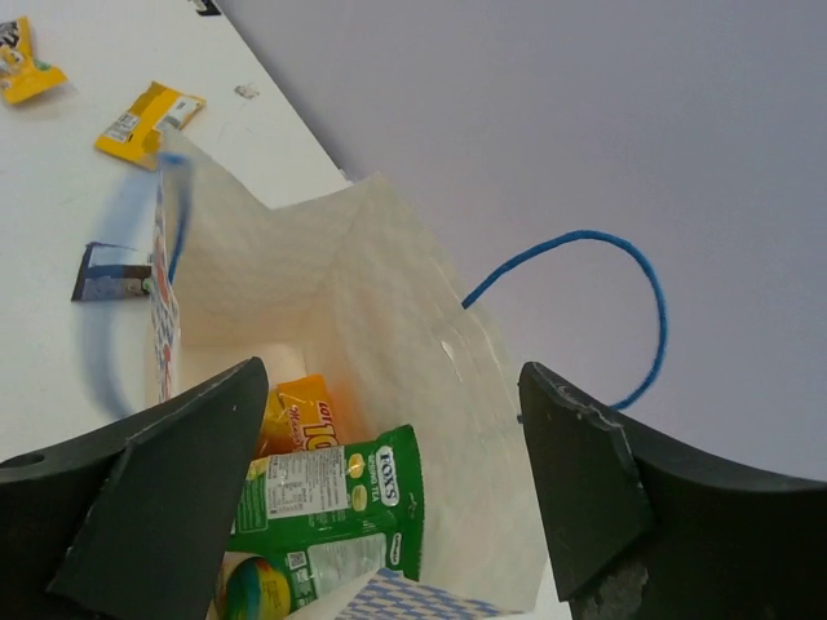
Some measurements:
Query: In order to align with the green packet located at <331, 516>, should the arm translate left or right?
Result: Left.
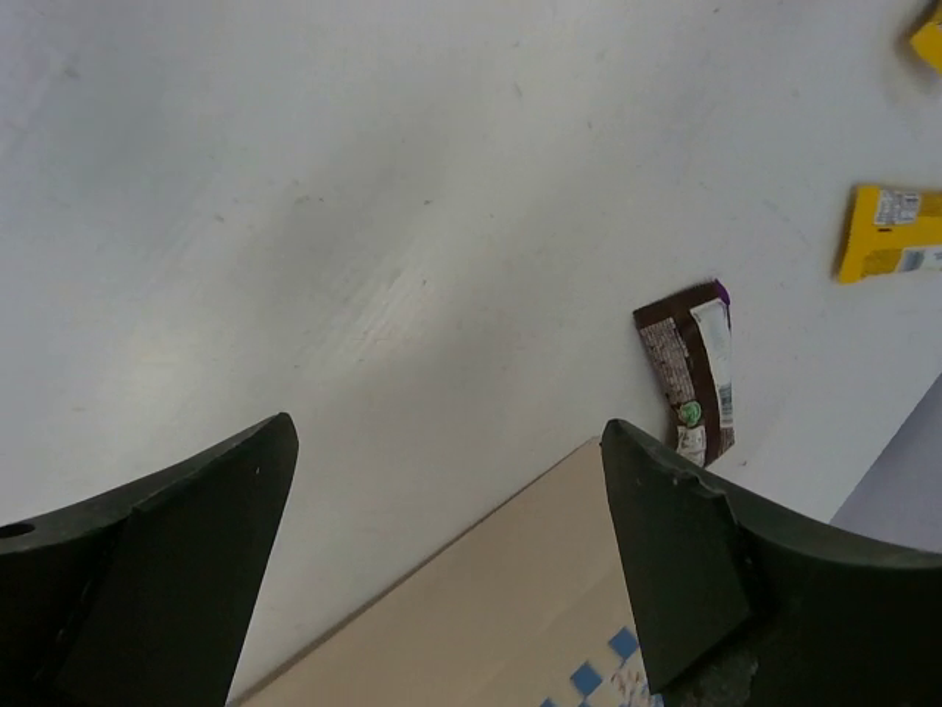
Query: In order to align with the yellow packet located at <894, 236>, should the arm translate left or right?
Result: Right.
